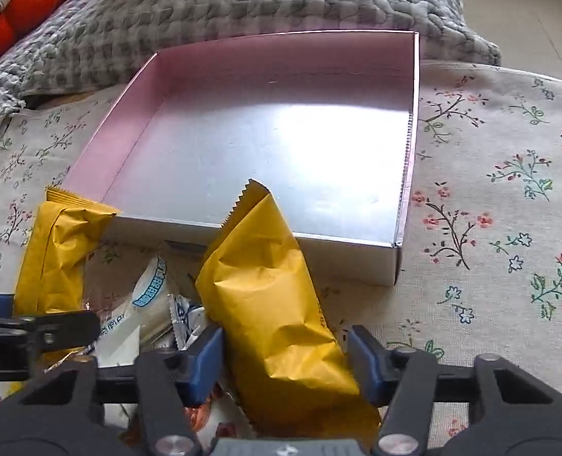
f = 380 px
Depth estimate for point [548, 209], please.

20.5 centimetres

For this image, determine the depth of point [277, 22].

31.7 centimetres

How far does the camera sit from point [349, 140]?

27.0 centimetres

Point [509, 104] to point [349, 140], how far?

14.4 centimetres

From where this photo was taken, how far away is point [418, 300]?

19.8 centimetres

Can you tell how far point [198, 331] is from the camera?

19.6 centimetres

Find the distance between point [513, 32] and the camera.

83.3 centimetres

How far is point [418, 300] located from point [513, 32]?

105.7 centimetres

